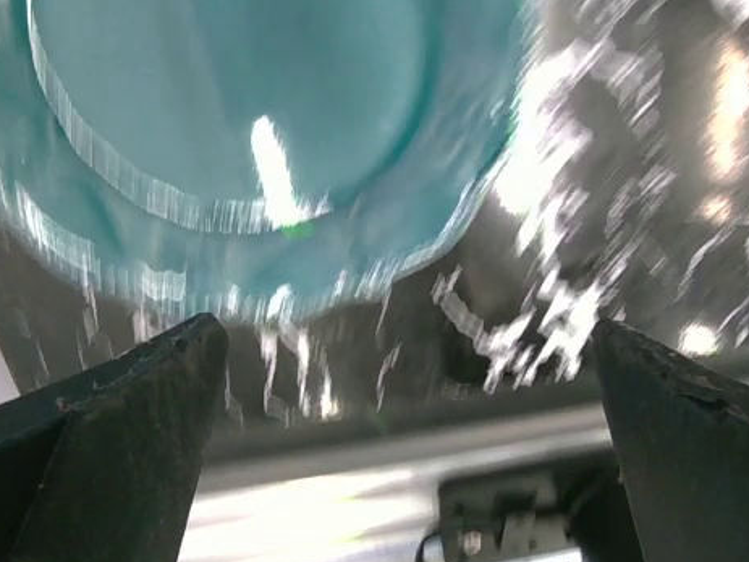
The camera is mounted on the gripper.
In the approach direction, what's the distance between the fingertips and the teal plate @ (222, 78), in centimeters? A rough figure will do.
11
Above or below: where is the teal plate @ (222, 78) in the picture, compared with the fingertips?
above
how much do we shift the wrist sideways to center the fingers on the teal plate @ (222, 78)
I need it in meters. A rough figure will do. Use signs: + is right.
-0.07
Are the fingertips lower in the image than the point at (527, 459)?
no
